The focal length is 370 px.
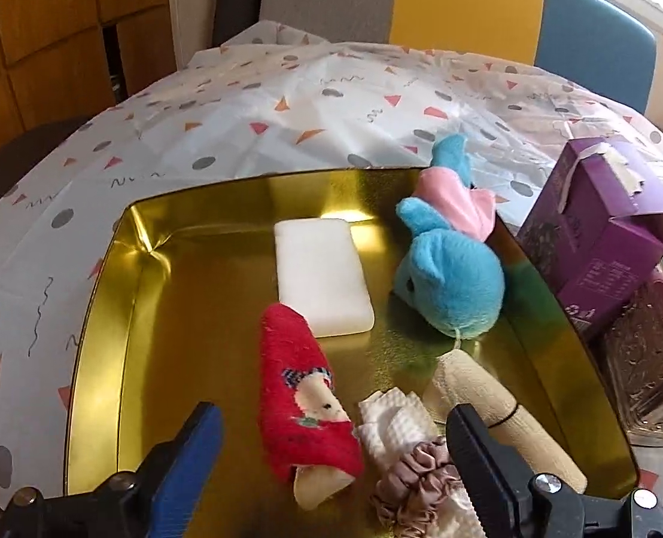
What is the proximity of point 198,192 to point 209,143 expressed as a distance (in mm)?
183

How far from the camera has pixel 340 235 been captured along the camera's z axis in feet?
0.878

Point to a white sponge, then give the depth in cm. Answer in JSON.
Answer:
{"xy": [322, 276], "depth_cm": 24.2}

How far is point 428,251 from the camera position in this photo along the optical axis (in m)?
0.197

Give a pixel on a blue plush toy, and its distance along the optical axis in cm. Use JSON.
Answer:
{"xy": [446, 279], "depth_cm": 19.4}

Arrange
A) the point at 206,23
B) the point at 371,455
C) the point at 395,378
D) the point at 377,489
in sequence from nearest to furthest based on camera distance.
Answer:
the point at 377,489
the point at 371,455
the point at 395,378
the point at 206,23

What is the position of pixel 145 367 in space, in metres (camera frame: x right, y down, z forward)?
(-0.124, 0.063, 0.214)

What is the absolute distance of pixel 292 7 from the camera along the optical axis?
836 mm

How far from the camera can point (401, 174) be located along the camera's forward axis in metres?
0.293

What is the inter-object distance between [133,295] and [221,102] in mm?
341

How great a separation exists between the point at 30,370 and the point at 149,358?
0.369 feet

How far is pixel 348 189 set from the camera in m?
0.297

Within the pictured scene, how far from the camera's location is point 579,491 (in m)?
0.125

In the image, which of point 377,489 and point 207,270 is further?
point 207,270

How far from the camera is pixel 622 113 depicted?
1.972 feet

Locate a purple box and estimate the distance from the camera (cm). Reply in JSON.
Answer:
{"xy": [592, 238], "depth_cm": 17.9}

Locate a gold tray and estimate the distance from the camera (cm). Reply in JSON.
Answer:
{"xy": [109, 345], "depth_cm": 19.9}

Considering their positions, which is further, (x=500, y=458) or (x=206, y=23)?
(x=206, y=23)

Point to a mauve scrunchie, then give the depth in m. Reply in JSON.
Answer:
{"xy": [416, 489], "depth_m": 0.137}

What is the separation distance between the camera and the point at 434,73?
0.707 m

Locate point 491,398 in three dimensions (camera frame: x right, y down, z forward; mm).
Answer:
(80, 63, 163)

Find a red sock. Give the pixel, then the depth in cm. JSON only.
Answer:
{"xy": [303, 392], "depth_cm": 17.1}

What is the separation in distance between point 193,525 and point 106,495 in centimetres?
12.6
